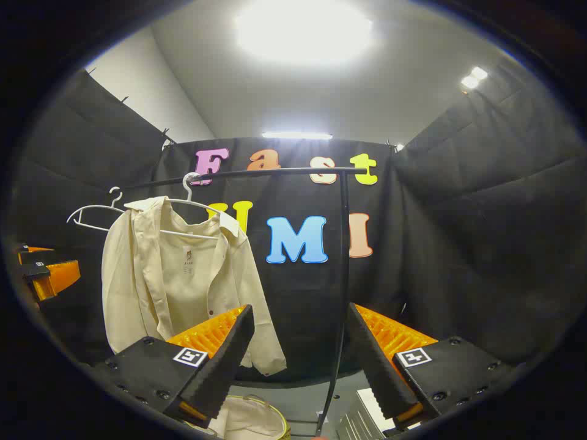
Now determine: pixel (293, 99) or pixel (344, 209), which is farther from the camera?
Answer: Pixel (293, 99)
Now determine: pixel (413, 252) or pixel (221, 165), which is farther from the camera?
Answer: Pixel (221, 165)
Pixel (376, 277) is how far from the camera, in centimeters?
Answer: Approximately 100.2 centimeters
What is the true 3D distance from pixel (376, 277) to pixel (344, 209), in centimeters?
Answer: Approximately 78.7 centimeters
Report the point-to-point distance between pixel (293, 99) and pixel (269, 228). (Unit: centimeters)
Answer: Approximately 214.4 centimeters
